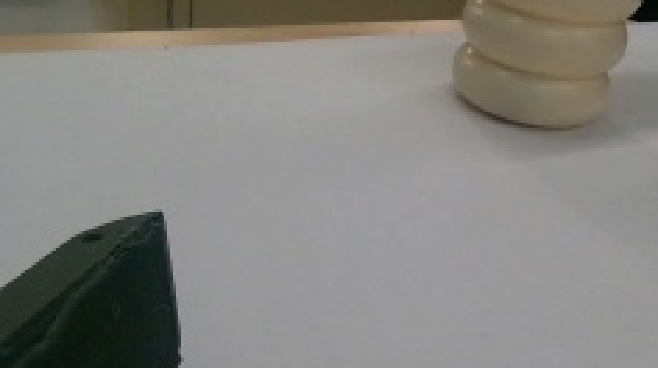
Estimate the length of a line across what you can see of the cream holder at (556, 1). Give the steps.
Physical size ≈ 9.6 cm
Edge pixels: (464, 10), (620, 55)
Size in the image = √((620 - 464)² + (55 - 10)²) = 162 px
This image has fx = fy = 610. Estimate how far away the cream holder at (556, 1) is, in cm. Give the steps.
Distance = focal length × physical size / size in the image = 610 × 9.6 / 162 = 36.1 cm
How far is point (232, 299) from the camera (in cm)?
21.4
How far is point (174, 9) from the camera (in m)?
1.472
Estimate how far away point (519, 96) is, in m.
0.361
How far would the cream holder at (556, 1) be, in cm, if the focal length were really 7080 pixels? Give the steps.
Distance = focal length × physical size / size in the image = 7080 × 9.6 / 162 = 419.6 cm
